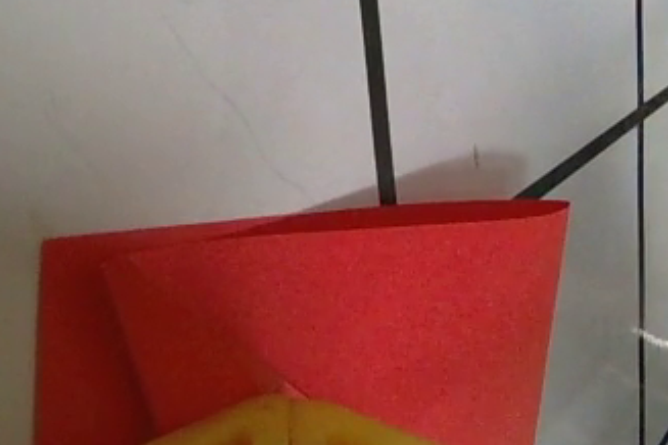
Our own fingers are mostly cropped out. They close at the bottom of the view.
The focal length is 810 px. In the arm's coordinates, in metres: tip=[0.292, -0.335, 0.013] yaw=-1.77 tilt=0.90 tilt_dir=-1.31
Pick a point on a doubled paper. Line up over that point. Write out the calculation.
Doubled paper: at (395, 297)
Where the gripper would land: (251, 429)
Error right in the picture ≈ 0.020 m
Error up in the picture ≈ 0.013 m
Picture right, in the arm's axes = (cos(yaw), sin(yaw)) = (cos(-1.77), sin(-1.77)) = (-0.198, -0.980)
Picture up, in the arm's axes = (-sin(yaw), cos(yaw)) = (0.980, -0.198)
Move = error right · picture right + error up · picture up = 0.020 · (-0.198, -0.980) + 0.013 · (0.980, -0.198) = (0.009, -0.022) m
Goal = tip + move = (0.292, -0.335) + (0.009, -0.022) = (0.301, -0.357) m
Distance to move = √(0.009² + (-0.022)²) = 0.024 m
Lined up before the move (within 0.02 m)? 0.024 ≥ 0.02, so no
